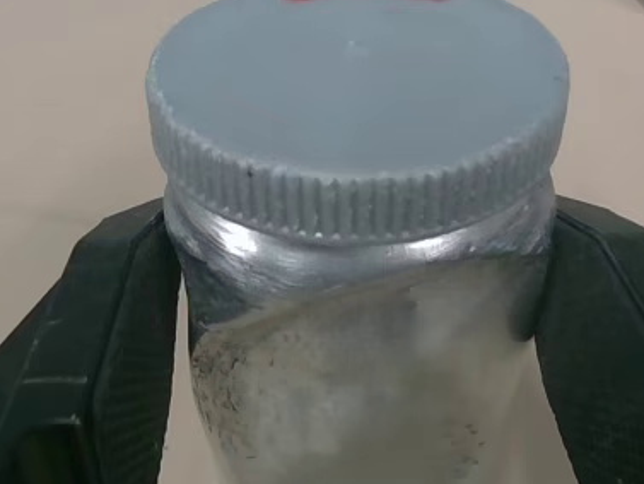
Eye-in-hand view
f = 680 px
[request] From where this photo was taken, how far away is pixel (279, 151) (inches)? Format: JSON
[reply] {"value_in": 2.6}
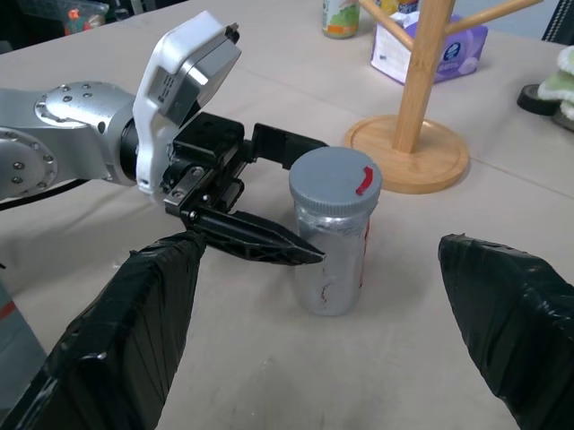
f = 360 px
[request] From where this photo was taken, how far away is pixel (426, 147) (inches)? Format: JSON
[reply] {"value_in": 13.8}
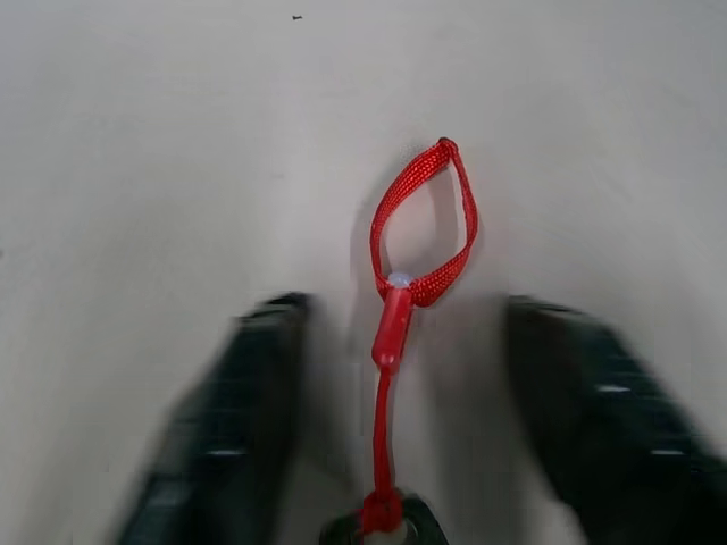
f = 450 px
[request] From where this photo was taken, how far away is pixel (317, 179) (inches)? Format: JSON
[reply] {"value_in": 4.8}
